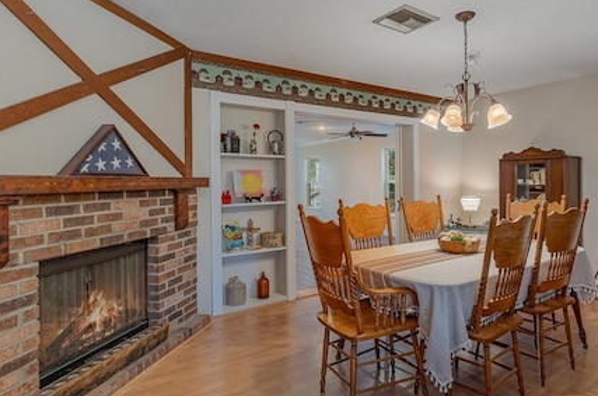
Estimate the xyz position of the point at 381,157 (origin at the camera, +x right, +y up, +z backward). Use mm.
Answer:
(1709, 834, -8324)

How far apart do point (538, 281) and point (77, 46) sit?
3.10m

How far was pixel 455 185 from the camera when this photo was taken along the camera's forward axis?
5.67 metres

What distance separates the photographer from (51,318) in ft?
8.17

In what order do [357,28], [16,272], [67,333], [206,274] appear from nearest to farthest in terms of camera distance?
[16,272], [67,333], [357,28], [206,274]

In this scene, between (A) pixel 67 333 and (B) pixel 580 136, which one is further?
(B) pixel 580 136

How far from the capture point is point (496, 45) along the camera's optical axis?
3350 millimetres

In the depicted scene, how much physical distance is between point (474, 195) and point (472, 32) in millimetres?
3016

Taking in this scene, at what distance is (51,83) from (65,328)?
1.37 meters

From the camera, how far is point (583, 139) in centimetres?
429

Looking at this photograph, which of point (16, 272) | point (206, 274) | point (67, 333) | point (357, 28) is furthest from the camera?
point (206, 274)

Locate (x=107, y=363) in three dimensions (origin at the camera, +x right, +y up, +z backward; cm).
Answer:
(-110, -96, -262)

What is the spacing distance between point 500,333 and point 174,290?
2406 mm

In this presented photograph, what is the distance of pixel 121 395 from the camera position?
8.44ft

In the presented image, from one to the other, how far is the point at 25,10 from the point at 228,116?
2.00 metres

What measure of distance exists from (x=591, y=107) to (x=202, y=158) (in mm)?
4113

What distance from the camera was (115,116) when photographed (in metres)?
2.88

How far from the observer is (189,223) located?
140 inches

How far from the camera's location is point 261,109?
14.1ft

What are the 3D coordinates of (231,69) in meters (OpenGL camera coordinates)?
(-0.61, 1.20, -3.95)

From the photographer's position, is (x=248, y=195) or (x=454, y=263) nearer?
(x=454, y=263)

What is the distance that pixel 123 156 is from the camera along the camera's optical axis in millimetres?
2859

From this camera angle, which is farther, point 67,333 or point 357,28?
point 357,28
